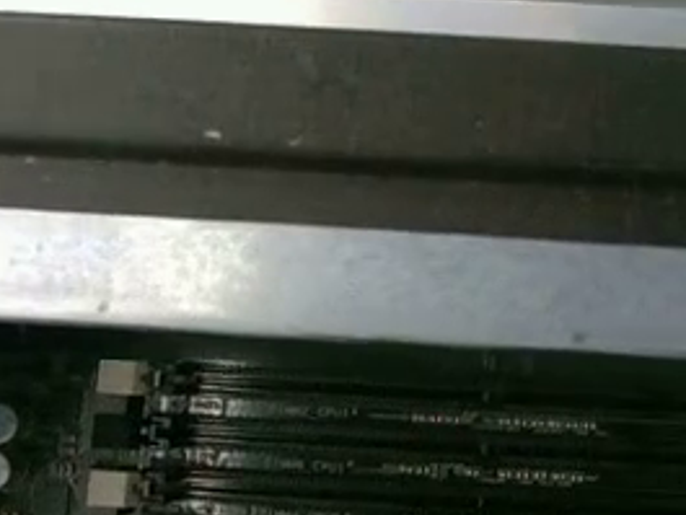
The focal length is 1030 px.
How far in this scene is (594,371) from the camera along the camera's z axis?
0.662ft

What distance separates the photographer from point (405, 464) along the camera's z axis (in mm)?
205

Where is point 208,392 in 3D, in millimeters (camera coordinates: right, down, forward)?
(-26, 26, 209)

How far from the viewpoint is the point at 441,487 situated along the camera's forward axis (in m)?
0.204

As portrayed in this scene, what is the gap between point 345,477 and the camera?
0.207 metres

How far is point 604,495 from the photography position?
0.199 meters

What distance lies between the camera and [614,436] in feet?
0.657

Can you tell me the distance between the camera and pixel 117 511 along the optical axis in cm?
20.5

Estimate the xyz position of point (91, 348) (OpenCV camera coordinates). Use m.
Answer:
(-0.050, 0.018, 0.217)

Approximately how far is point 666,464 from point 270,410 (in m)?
0.079

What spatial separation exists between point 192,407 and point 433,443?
0.156ft

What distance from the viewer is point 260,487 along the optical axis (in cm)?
20.8

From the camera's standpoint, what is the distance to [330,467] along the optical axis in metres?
0.207

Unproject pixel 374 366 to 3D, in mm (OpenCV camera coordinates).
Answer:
(7, 22, 207)

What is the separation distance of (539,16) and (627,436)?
3.96 inches
